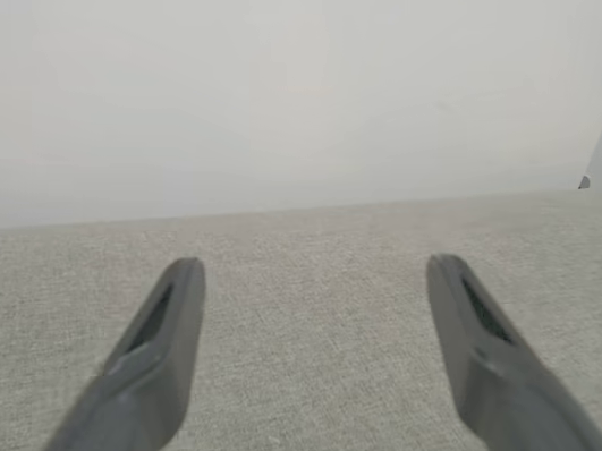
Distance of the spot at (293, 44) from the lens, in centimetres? Approx. 48.8 centimetres.
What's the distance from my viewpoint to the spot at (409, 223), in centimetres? Approx. 36.9 centimetres.
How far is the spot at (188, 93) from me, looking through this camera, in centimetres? Approx. 47.9 centimetres.
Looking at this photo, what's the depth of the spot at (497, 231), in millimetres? Approx. 368 millimetres.
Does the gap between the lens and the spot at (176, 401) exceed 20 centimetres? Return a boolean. False
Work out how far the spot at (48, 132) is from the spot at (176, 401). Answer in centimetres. Approx. 42.7 centimetres.
